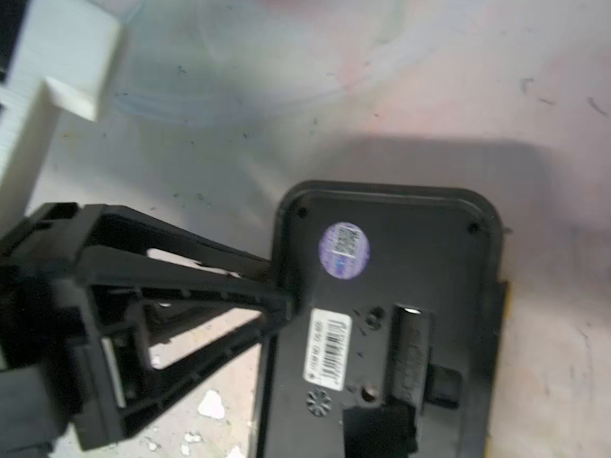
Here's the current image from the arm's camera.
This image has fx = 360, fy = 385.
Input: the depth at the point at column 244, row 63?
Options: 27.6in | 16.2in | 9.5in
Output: 9.5in
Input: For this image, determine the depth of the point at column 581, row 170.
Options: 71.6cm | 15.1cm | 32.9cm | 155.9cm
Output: 15.1cm
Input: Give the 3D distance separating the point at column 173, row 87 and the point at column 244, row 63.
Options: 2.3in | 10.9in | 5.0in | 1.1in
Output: 2.3in
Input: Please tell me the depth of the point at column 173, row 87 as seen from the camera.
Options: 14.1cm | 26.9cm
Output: 26.9cm
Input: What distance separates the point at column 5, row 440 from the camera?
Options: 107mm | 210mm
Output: 107mm
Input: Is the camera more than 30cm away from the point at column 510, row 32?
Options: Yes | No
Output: No
